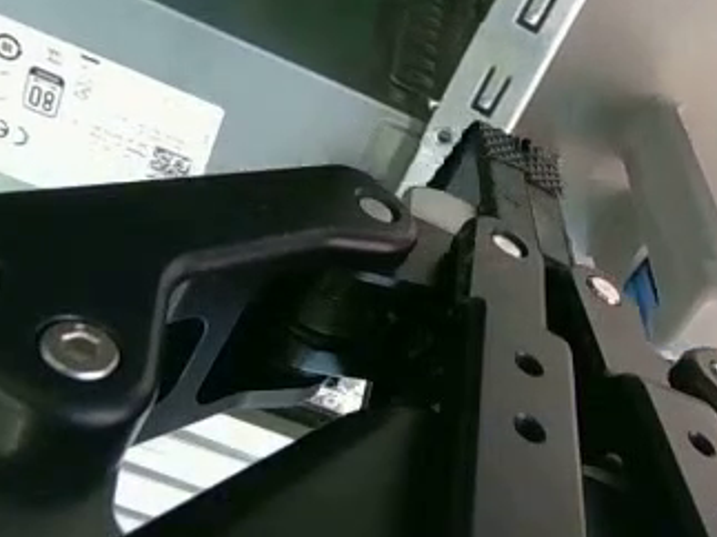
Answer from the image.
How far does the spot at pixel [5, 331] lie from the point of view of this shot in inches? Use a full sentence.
In this image, the depth of the spot at pixel [5, 331] is roughly 3.0 in.
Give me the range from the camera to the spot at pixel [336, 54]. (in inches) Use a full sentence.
The spot at pixel [336, 54] is at a depth of 8.7 in.
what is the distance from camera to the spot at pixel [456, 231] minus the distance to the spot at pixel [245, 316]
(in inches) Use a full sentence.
The distance from the camera to the spot at pixel [456, 231] exceeds that to the spot at pixel [245, 316] by 1.0 in.
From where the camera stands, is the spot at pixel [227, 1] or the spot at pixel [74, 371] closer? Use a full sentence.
Out of the spot at pixel [227, 1] and the spot at pixel [74, 371], closest to the camera is the spot at pixel [74, 371].
